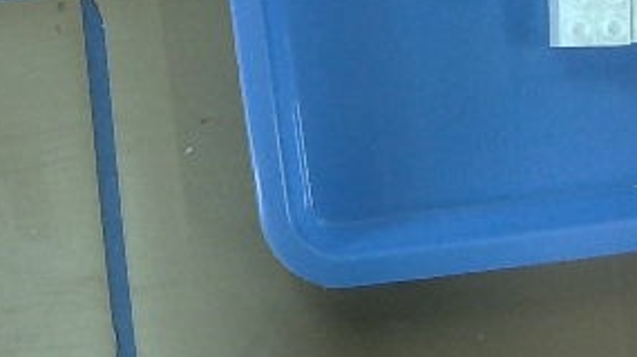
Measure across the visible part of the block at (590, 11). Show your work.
Physical span: about 3.5 cm
Edge pixels: (550, 11), (629, 11)
Apparent span = 629 - 550 = 79 px
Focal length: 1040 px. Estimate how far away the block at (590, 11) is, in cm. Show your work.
Distance = focal length * physical span / apparent span = 1040 * 3.5 / 79 = 46.1 cm
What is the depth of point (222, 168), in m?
0.502
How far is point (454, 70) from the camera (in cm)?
49.7
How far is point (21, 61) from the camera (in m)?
0.507
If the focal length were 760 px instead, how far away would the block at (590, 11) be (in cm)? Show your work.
Distance = focal length * physical span / apparent span = 760 * 3.5 / 79 = 33.7 cm
